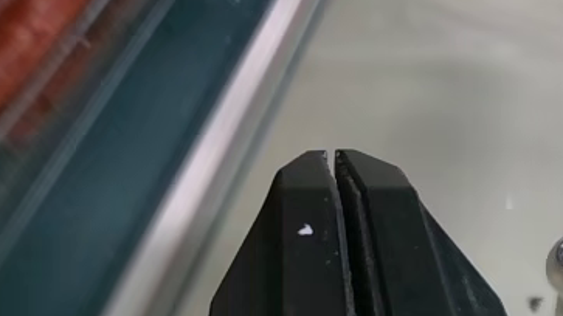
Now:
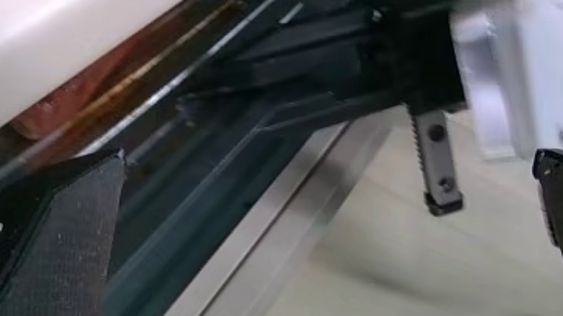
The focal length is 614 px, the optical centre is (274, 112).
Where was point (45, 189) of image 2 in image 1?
on the gripper
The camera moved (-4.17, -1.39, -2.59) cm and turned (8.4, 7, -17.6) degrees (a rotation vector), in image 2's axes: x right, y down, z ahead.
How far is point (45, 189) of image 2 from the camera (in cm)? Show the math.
In image 1: it moves with the camera, so can't triangulate
Depth by eye ≈ 8.0 cm
